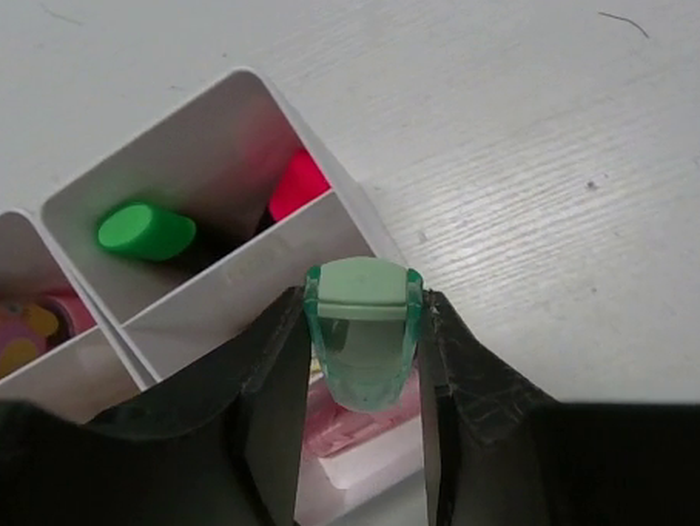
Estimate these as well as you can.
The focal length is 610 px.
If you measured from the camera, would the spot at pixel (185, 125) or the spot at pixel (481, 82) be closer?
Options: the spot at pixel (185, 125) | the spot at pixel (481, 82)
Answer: the spot at pixel (185, 125)
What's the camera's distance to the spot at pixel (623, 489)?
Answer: 3.1 centimetres.
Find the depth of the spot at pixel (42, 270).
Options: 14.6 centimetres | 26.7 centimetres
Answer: 26.7 centimetres
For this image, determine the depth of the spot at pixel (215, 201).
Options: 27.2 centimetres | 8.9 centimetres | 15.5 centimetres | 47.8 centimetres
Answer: 27.2 centimetres
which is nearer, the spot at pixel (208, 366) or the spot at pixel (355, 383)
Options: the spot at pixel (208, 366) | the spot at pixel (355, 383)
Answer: the spot at pixel (208, 366)
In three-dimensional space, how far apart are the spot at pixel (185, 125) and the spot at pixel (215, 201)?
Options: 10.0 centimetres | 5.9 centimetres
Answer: 5.9 centimetres
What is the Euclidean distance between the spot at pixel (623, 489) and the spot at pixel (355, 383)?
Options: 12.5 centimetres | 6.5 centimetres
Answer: 12.5 centimetres
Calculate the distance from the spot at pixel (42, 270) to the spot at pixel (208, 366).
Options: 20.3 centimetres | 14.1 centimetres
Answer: 20.3 centimetres
